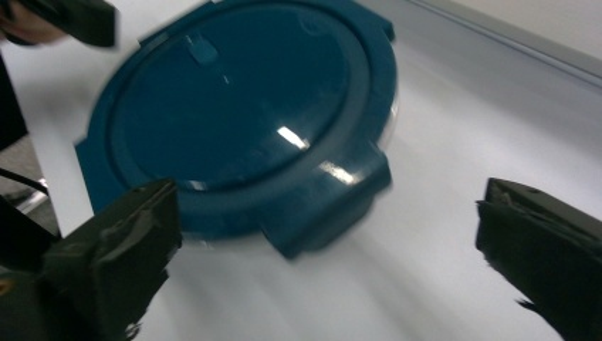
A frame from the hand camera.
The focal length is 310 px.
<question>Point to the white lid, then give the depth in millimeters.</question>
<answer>No white lid visible</answer>
